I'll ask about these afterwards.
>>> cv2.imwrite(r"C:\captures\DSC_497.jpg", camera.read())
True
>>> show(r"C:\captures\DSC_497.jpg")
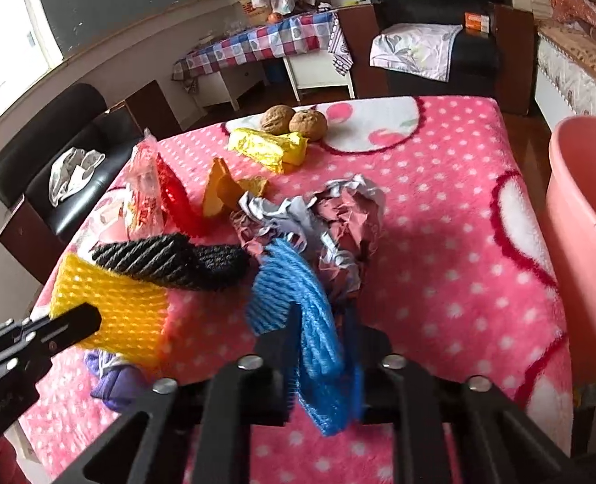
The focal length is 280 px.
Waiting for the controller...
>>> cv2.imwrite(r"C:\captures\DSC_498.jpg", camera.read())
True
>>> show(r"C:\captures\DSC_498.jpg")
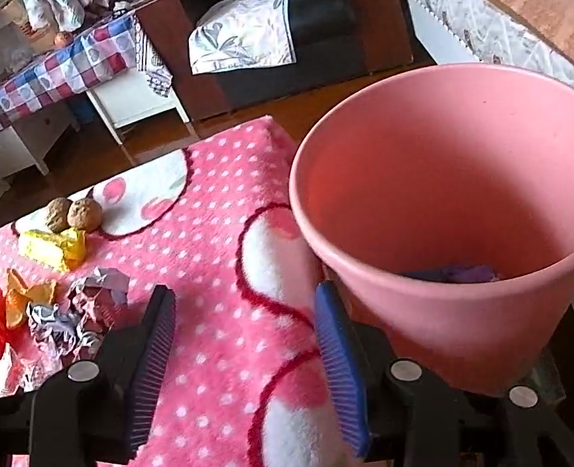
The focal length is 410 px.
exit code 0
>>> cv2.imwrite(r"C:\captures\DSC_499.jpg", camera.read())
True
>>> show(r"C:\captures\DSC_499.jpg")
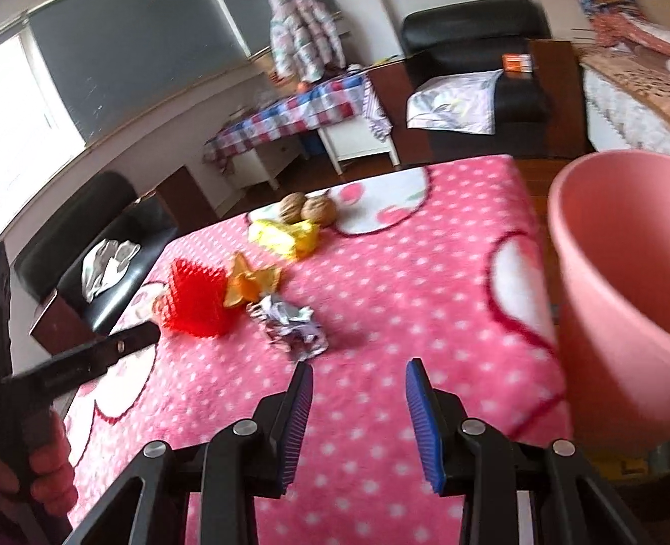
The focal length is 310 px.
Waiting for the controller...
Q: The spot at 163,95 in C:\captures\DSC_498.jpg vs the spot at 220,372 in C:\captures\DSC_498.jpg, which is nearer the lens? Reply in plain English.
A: That's the spot at 220,372 in C:\captures\DSC_498.jpg.
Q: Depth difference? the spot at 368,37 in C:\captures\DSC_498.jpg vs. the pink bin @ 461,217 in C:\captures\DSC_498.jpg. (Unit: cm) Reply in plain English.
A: Depth difference is 92.1 centimeters.
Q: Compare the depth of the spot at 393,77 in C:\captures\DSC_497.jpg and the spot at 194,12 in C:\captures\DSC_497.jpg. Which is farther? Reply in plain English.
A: My answer is the spot at 194,12 in C:\captures\DSC_497.jpg.
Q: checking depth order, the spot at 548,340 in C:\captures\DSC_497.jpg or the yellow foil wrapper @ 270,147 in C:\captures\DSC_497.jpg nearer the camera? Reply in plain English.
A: The spot at 548,340 in C:\captures\DSC_497.jpg is closer.
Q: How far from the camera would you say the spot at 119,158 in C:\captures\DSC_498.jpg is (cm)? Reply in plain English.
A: Looks like 167.6 centimeters.
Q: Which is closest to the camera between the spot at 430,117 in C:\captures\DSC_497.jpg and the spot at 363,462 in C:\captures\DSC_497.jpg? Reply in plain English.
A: It looks like the spot at 363,462 in C:\captures\DSC_497.jpg is nearer.
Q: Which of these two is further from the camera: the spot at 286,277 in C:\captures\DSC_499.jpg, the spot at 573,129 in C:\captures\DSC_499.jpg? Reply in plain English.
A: The spot at 573,129 in C:\captures\DSC_499.jpg is deeper.
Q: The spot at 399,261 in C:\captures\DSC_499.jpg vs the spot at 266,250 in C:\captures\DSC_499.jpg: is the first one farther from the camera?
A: No.
